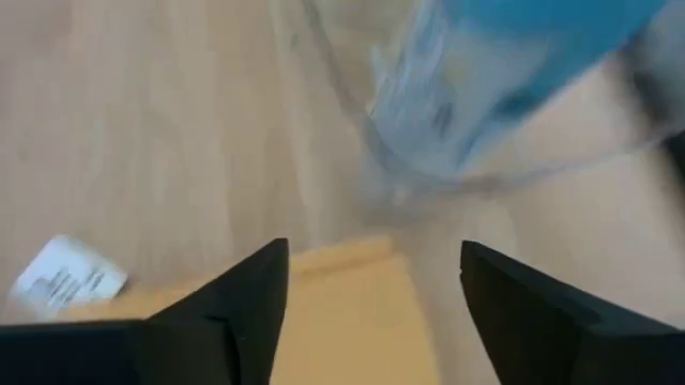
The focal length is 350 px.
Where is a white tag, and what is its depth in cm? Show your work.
Position in the image: (67, 277)
Opposite edges: (33, 258), (92, 301)
Size in the image = sqrt((92 - 33)^2 + (301 - 258)^2) = 73 px
Actual size ≈ 4.3 cm
Depth = focal length * actual size / size in the image = 350 * 4.3 / 73 = 20.6 cm
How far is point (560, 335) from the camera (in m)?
0.064
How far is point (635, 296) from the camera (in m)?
0.244
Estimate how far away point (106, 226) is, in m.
0.207
